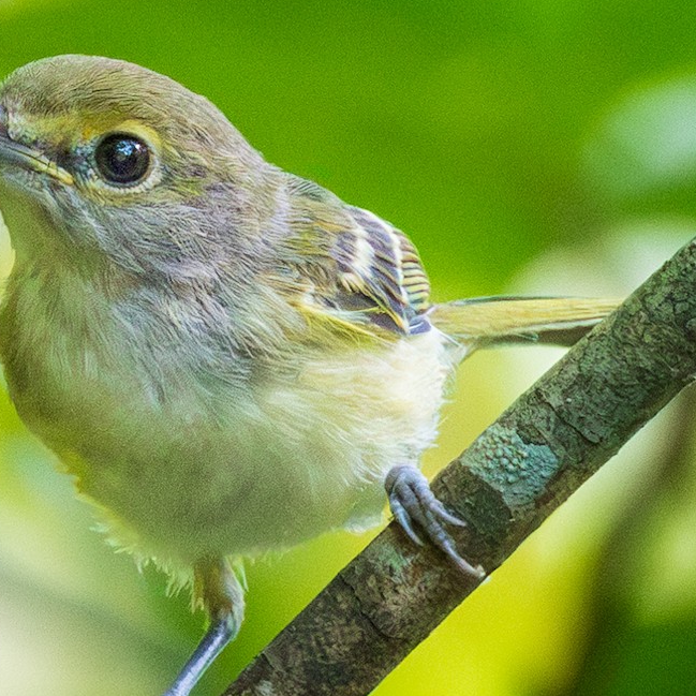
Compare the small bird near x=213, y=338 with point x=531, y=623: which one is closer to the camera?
The small bird near x=213, y=338
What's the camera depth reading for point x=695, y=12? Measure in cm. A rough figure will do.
Around 24 centimeters
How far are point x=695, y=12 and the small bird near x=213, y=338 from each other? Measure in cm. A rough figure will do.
Around 9 centimeters
